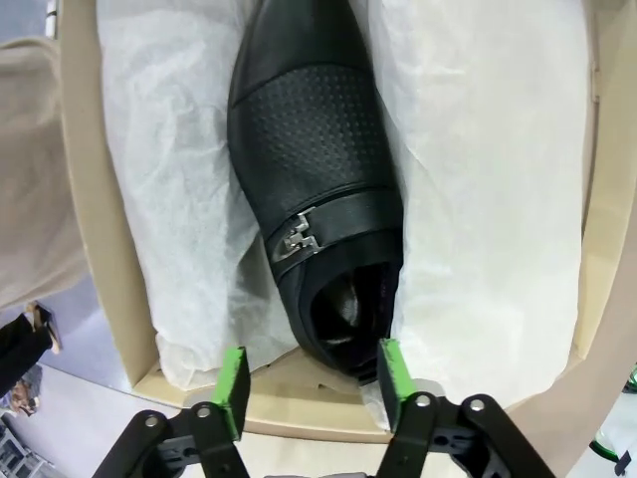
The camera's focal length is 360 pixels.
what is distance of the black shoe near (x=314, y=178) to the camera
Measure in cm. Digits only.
20.0
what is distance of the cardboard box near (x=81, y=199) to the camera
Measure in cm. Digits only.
19.5
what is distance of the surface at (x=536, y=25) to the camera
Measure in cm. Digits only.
15.4
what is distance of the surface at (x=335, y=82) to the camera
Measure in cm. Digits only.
19.0
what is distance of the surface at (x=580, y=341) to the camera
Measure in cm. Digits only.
29.0
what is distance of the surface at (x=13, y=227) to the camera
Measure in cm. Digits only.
29.0
